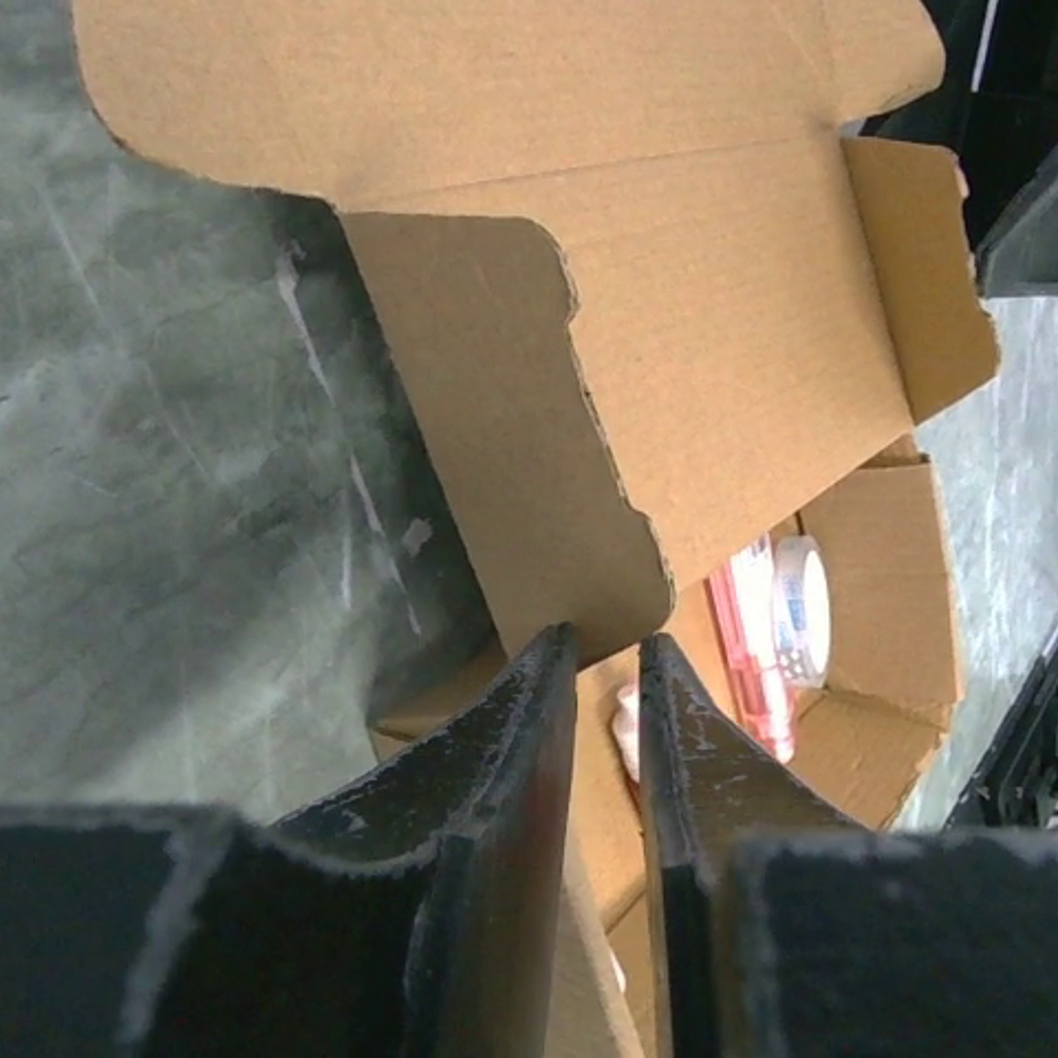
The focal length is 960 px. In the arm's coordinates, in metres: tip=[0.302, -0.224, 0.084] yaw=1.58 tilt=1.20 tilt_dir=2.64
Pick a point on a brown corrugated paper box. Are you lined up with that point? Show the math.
Brown corrugated paper box: at (671, 270)
Where the gripper would land if lowered straight down: (340, 630)
Gap right in the image ≈ 0.049 m
Gap up in the image ≈ 0.080 m
Image right, in the arm's axes = (cos(yaw), sin(yaw)) = (cos(1.58), sin(1.58)) = (-0.009, 1.000)
Image up, in the arm's axes = (-sin(yaw), cos(yaw)) = (-1.000, -0.009)
Move = gap right × image right + gap up × image up = 0.049 × (-0.009, 1.000) + 0.080 × (-1.000, -0.009) = (-0.080, 0.048) m
Goal = tip + move = (0.302, -0.224) + (-0.080, 0.048) = (0.222, -0.176) m
Distance to move = √((-0.080)² + 0.048²) = 0.093 m
Lined up (within 0.02 m)? 0.093 ≥ 0.02, so no
